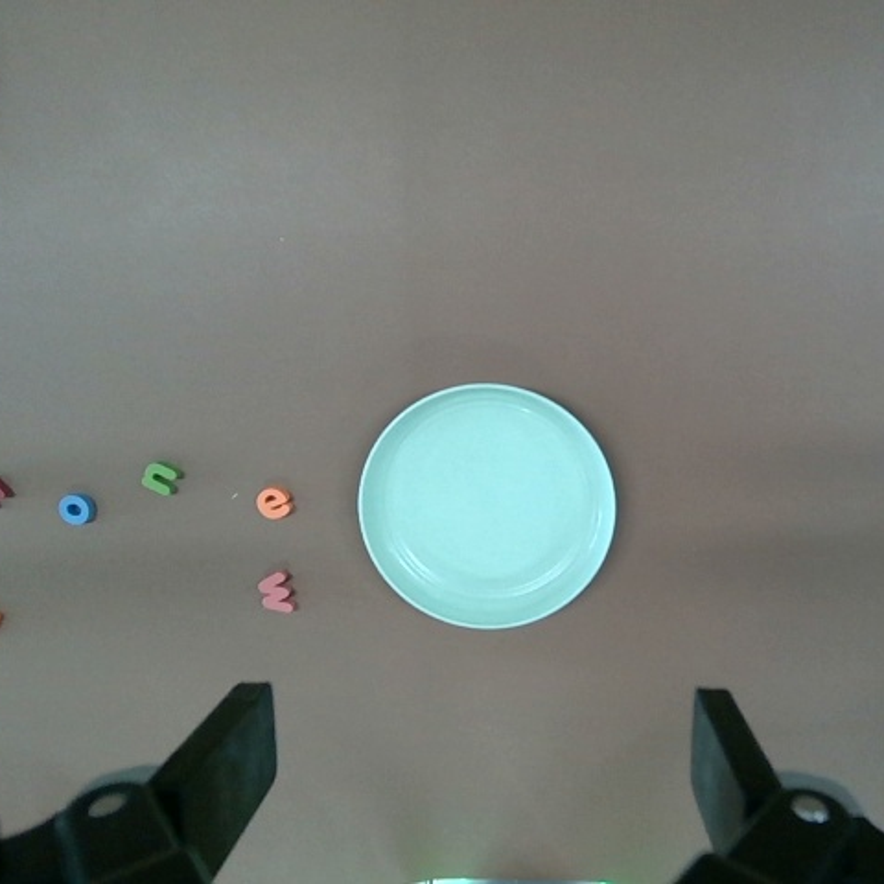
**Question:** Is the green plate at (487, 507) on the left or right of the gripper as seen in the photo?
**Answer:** left

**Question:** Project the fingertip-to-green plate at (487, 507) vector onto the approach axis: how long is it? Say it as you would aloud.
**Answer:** forty-one centimetres

